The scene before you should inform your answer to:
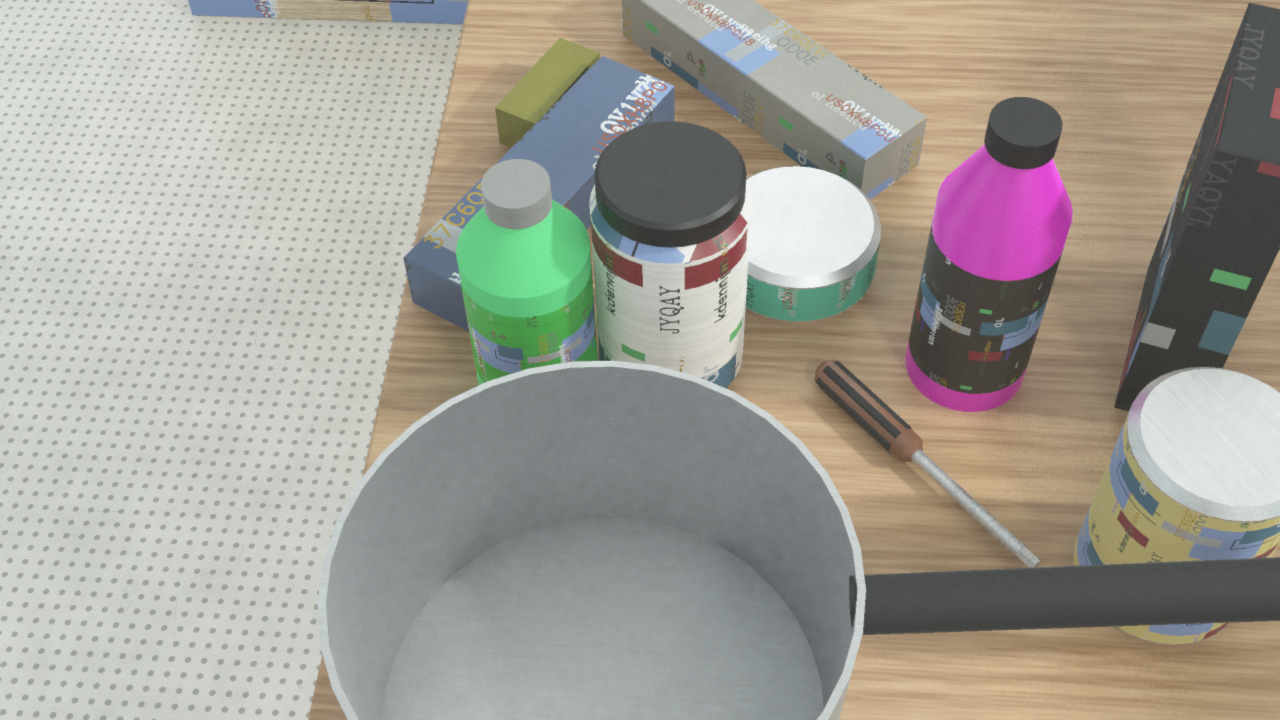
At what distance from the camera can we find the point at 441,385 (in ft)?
2.442

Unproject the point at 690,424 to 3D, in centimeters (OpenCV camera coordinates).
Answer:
(2.1, 2.7, 62.2)

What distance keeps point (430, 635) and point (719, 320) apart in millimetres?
192

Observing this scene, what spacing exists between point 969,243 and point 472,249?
0.714 ft

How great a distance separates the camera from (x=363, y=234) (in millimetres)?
1778

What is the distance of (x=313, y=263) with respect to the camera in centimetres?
175.1

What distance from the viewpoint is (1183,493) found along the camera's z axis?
22.43 inches

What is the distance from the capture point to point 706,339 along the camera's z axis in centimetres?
68.9

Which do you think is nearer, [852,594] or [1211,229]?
[852,594]

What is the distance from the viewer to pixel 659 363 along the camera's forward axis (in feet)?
2.289

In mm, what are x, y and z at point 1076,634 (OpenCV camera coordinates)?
(192, 121, 654)

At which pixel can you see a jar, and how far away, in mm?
(671, 250), 641 mm

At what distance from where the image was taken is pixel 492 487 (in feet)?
2.127

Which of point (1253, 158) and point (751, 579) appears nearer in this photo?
point (1253, 158)

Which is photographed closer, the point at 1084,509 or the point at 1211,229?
the point at 1211,229

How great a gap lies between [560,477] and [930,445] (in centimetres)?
18.4

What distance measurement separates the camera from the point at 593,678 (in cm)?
64.1

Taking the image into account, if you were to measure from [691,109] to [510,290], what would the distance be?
25.4 centimetres

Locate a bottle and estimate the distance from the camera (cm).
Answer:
(990, 262), 64.3 cm
